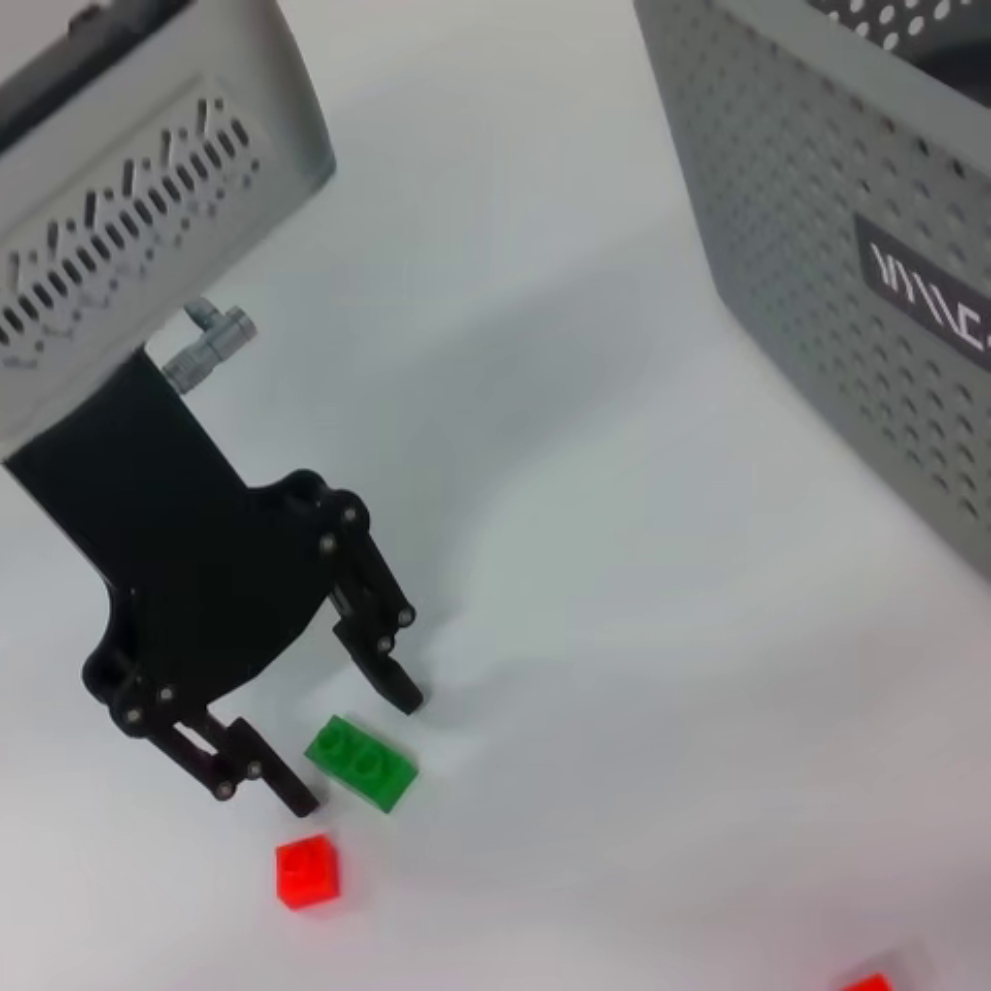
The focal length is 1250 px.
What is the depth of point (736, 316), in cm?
41.3
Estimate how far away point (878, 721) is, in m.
0.324
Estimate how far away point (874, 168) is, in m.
0.261
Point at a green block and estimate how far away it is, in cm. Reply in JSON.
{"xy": [362, 762], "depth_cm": 37.0}
